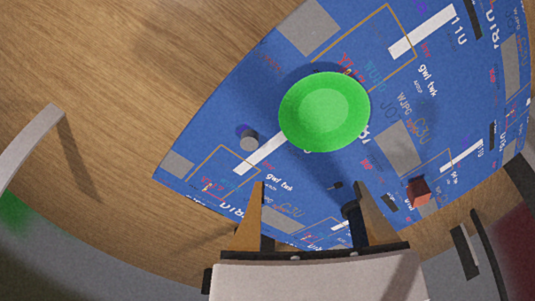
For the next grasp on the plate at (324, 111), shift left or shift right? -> Right
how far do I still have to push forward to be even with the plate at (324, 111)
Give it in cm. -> 22.6 cm
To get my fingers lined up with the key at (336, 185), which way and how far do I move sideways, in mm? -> Right by 135 mm
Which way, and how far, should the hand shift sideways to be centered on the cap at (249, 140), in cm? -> Left by 6.8 cm
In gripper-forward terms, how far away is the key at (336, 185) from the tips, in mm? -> 227 mm
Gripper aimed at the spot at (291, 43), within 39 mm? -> No
